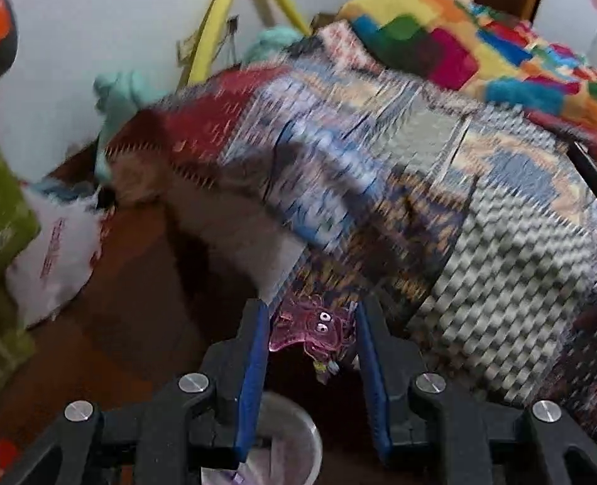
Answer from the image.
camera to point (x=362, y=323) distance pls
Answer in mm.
It's roughly 109 mm from the lens.
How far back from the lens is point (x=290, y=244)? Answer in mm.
Estimated at 422 mm.
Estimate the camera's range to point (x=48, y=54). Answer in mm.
Maybe 746 mm.
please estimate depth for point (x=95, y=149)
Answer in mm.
Close to 1051 mm.
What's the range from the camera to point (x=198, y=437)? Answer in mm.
71 mm or so.
